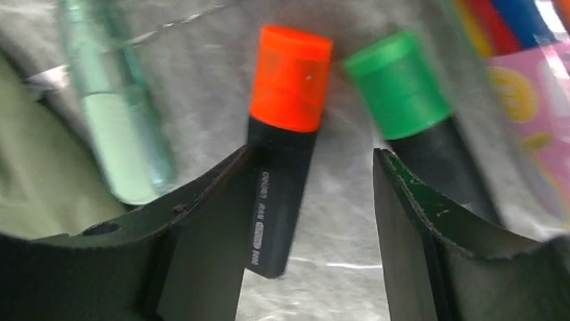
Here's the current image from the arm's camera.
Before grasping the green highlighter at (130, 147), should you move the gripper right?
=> No.
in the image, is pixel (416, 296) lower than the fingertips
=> Yes.
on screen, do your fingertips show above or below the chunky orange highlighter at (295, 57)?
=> Below.
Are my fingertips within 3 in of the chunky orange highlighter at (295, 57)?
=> Yes.
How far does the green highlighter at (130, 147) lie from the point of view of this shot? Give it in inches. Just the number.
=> 6.2
